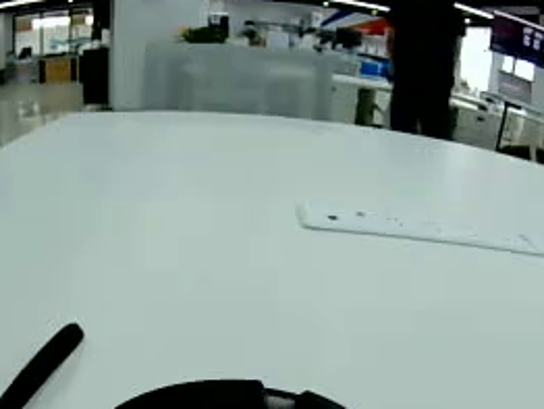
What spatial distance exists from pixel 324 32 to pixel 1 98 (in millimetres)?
4348

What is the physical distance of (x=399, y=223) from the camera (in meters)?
0.427

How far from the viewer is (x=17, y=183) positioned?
448mm

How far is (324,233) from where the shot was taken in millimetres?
381

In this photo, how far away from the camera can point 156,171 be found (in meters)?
0.504

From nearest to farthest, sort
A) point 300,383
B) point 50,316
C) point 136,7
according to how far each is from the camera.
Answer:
point 300,383, point 50,316, point 136,7

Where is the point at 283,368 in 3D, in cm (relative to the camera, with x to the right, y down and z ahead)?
(0.6, 8.3, 21.4)

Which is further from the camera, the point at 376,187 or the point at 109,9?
the point at 109,9

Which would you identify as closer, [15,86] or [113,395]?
[113,395]

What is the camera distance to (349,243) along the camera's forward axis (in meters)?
0.365

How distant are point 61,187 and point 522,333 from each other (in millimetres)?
451

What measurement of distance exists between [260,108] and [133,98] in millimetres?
4865

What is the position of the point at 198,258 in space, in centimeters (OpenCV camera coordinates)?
(-5.4, 3.9, 31.5)

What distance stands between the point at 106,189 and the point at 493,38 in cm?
386.4

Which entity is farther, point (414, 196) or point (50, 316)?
point (414, 196)

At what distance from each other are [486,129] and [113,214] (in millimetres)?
3866

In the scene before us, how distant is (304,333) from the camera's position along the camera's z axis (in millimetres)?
244

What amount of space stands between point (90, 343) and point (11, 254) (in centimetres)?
13.8

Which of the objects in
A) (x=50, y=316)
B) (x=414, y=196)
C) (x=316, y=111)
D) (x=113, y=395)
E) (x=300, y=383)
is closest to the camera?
(x=113, y=395)

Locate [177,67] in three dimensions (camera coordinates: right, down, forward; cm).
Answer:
(-21.4, -32.8, 98.7)

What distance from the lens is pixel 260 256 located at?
0.327 metres

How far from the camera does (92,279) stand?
0.275 meters

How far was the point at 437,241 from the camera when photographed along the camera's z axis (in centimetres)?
39.5
